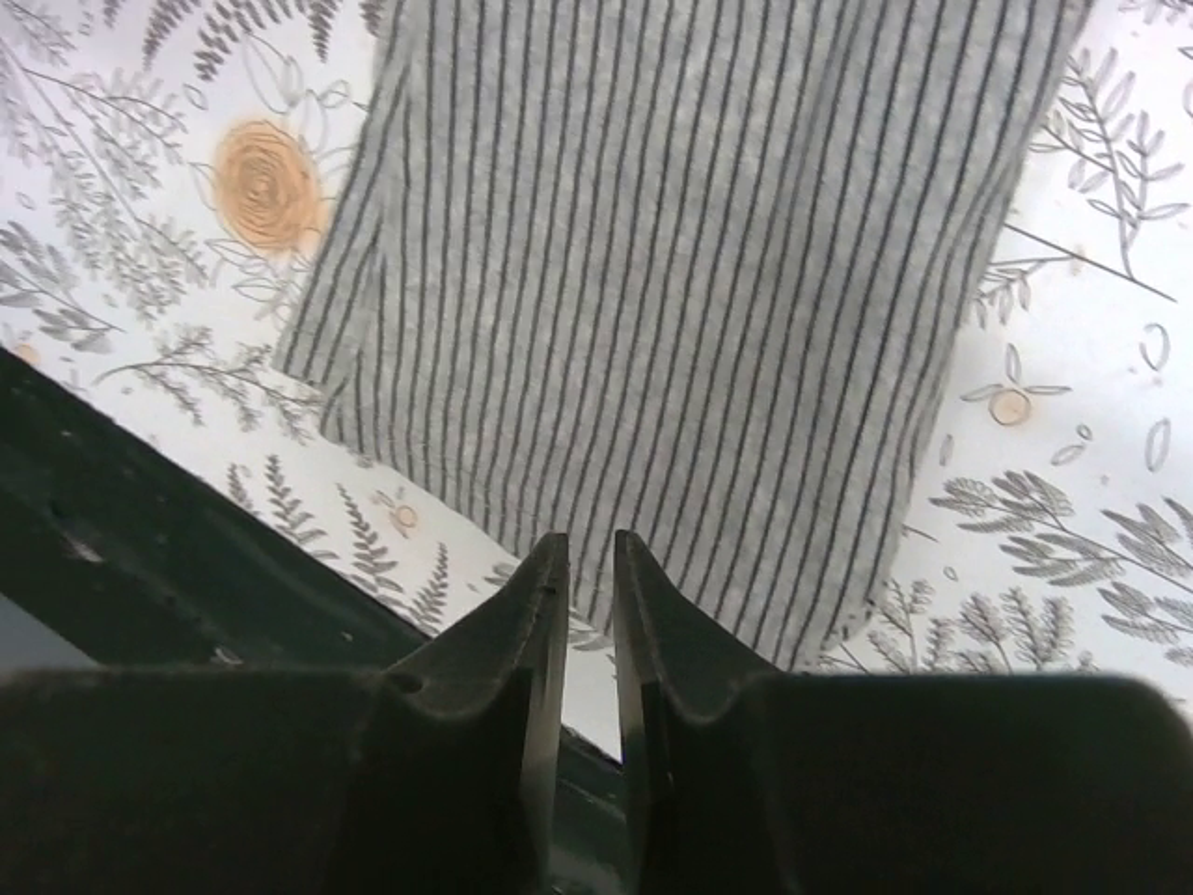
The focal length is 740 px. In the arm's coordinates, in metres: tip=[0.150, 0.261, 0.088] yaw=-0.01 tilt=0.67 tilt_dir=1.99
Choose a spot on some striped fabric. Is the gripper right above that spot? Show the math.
Striped fabric: pixel (657, 250)
Spot straight below the gripper: (672, 456)
Offset right in the image ≈ -0.006 m
Offset up in the image ≈ 0.059 m
Image right, in the arm's axes = (cos(yaw), sin(yaw)) = (cos(-0.01), sin(-0.01)) = (1.000, -0.010)
Image up, in the arm's axes = (-sin(yaw), cos(yaw)) = (0.010, 1.000)
Move = offset right · image right + offset up · image up = -0.006 · (1.000, -0.010) + 0.059 · (0.010, 1.000) = (-0.005, 0.059) m
New position = tip + move = (0.150, 0.261) + (-0.005, 0.059) = (0.145, 0.320) m
Length of the move = √((-0.005)² + 0.059²) = 0.059 m
Lined up (within 0.02 m)? 0.059 ≥ 0.02, so no
